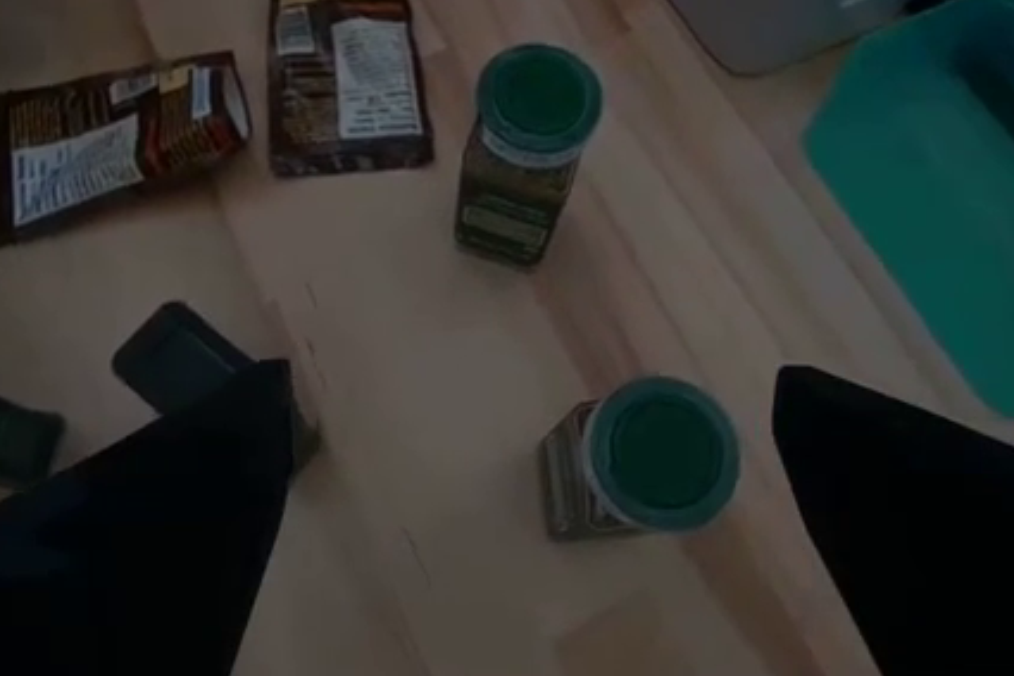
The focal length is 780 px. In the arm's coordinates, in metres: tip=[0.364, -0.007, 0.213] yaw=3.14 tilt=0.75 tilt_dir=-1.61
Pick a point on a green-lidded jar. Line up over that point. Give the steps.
Green-lidded jar: at (648, 455)
Going straight down, the gripper lands at: (480, 509)
Offset right in the picture: about 0.044 m
Offset up in the picture: about 0.008 m
Picture right, in the arm's axes = (cos(yaw), sin(yaw)) = (cos(3.14), sin(3.14)) = (-1.000, 0.002)
Picture up, in the arm's axes = (-sin(yaw), cos(yaw)) = (-0.002, -1.000)
Move = offset right * picture right + offset up * picture up = 0.044 * (-1.000, 0.002) + 0.008 * (-0.002, -1.000) = (-0.044, -0.008) m
New position = tip + move = (0.364, -0.007) + (-0.044, -0.008) = (0.320, -0.015) m
Length of the move = sqrt((-0.044)^2 + (-0.008)^2) = 0.045 m
Lined up already (within 0.02 m)? 0.045 >= 0.02, so no
